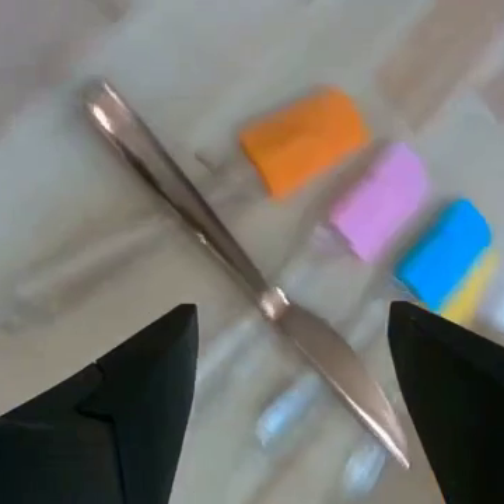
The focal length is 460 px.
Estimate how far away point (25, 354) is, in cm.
17.1
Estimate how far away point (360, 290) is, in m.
0.23
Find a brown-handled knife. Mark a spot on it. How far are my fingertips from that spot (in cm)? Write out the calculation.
Where the fingertips would meet: at (304, 327), depth: about 10.9 cm
Brown-handled knife: at (325, 349), depth: about 22.0 cm
Forward = object depth - fingertip depth = 22.0 - 10.9 = 11.1 cm
Right of the fingertips: about 2.1 cm
Down from the fingertips: about 2.9 cm
Distance = sqrt(forward^2 + right^2 + down^2) = sqrt(11.1^2 + 2.1^2 + 2.9^2) = 11.7 cm
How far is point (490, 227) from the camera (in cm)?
26.0
